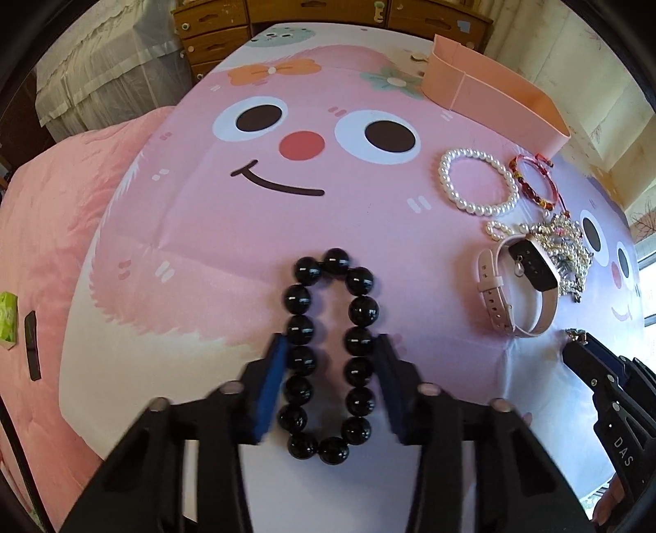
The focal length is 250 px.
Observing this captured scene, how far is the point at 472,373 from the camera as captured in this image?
0.397ft

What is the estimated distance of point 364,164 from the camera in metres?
0.162

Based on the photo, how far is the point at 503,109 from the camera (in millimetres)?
155

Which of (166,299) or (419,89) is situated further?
(419,89)

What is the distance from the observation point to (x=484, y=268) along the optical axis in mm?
129

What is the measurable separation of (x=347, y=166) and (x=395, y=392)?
143 mm

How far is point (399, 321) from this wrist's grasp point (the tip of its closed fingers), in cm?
4.1

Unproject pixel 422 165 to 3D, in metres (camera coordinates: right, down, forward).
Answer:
(0.070, -0.082, 0.163)

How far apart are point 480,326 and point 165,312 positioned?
0.629 ft

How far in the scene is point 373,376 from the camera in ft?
0.402

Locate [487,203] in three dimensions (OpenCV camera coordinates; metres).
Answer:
(0.120, -0.055, 0.155)

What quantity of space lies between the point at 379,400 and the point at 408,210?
0.375 feet

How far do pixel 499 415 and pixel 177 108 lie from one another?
348mm

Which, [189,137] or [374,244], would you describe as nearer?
[374,244]

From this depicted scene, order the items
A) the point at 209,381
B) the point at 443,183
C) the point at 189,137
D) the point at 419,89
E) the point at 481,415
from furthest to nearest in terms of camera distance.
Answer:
the point at 419,89
the point at 189,137
the point at 443,183
the point at 209,381
the point at 481,415

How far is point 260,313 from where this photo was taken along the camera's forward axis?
132 mm

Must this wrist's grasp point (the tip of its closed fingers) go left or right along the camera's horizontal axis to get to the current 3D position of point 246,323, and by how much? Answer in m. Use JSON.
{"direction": "left", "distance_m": 0.043}

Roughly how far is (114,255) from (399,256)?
0.207 meters

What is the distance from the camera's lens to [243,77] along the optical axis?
207mm

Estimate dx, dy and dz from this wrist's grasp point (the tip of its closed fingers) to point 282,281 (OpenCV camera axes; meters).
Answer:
(-0.024, -0.033, 0.007)

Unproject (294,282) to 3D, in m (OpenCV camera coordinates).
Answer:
(-0.018, 0.002, 0.137)

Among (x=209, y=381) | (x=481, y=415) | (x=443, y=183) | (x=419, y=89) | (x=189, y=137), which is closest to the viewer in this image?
(x=481, y=415)

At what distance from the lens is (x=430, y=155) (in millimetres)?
167

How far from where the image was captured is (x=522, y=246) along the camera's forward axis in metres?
0.126

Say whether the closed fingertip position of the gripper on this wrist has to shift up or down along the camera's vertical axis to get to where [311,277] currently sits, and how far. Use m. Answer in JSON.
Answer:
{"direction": "up", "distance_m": 0.035}

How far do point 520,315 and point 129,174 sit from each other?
0.338 metres

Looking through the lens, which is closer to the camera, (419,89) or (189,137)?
(189,137)
